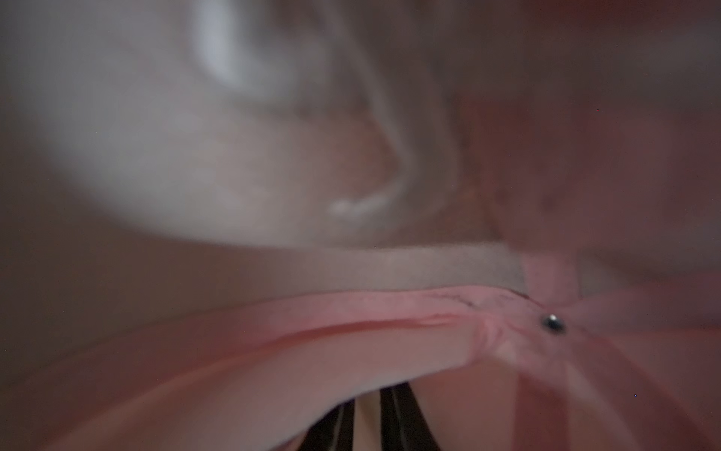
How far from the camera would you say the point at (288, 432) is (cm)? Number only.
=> 11.6
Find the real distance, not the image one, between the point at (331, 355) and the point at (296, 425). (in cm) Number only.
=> 3.1
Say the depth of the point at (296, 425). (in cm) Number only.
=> 11.6
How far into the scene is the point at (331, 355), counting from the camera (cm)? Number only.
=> 12.8
